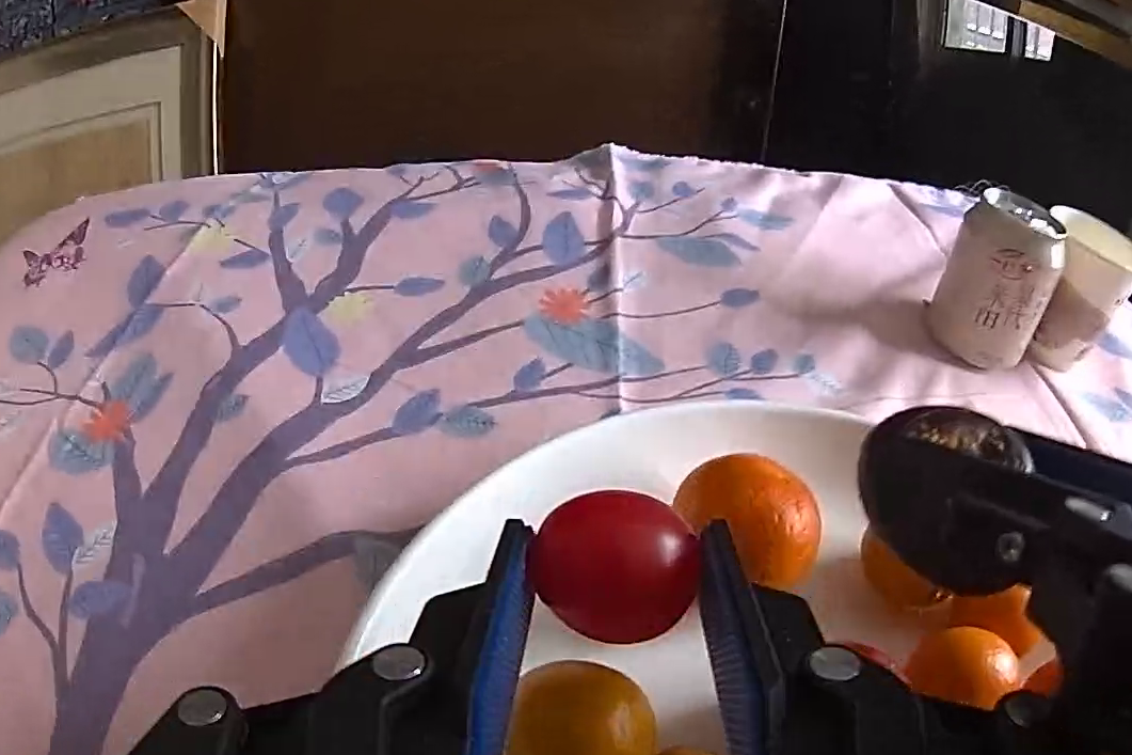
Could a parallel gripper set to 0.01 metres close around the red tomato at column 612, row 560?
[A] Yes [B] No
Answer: B
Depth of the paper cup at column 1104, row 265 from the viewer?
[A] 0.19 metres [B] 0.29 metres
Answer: B
